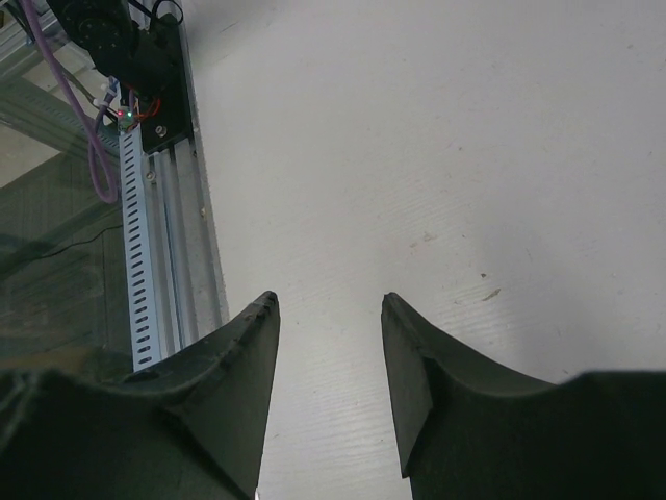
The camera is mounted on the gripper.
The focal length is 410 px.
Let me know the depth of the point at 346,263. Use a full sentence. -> The camera is separated from the point at 346,263 by 0.358 metres.
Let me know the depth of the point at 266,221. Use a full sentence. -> The camera is separated from the point at 266,221 by 0.401 metres.
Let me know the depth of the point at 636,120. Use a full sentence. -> The camera is separated from the point at 636,120 by 0.297 metres.
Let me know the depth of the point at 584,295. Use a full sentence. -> The camera is separated from the point at 584,295 by 0.283 metres.
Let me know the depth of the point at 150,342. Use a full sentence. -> The camera is separated from the point at 150,342 by 0.420 metres.
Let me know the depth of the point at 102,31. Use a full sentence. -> The camera is separated from the point at 102,31 by 0.406 metres.
